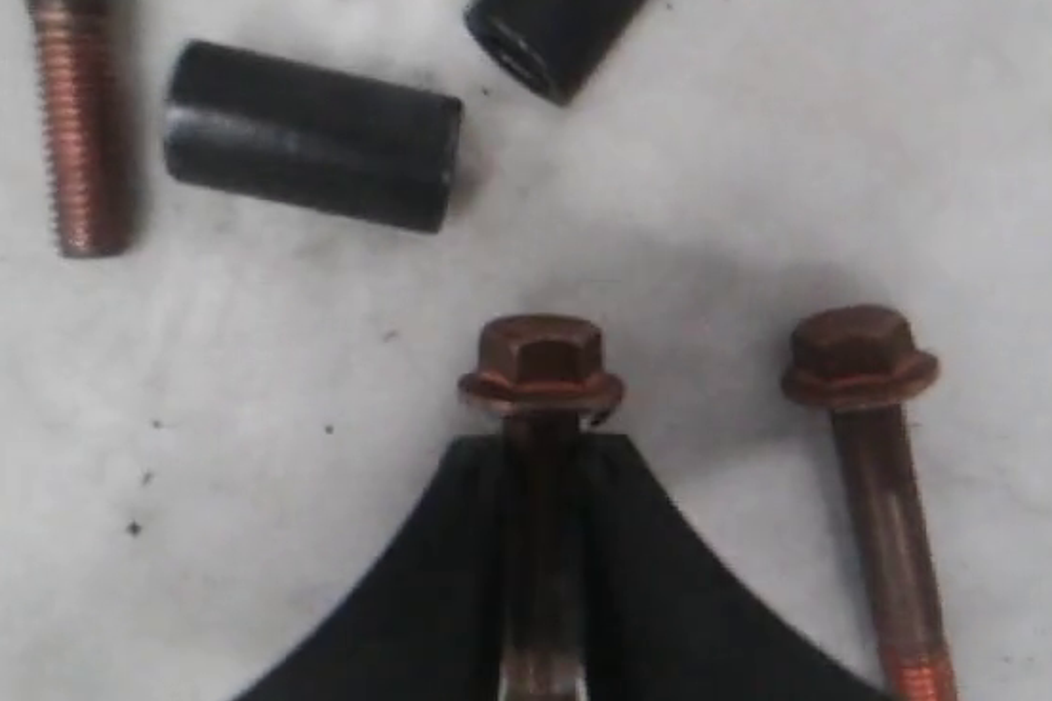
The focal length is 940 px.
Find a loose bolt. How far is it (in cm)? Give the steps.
Position in the image: (866, 471)
Opposite edges: (855, 307), (879, 663)
Apparent size = sqrt((879 - 855)^2 + (663 - 307)^2) = 357 px
Physical size: about 5.3 cm
Depth = focal length * physical size / apparent size = 940 * 5.3 / 357 = 14.0 cm
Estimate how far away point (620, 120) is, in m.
0.14
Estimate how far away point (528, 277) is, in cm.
14.0
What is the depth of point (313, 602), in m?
0.14
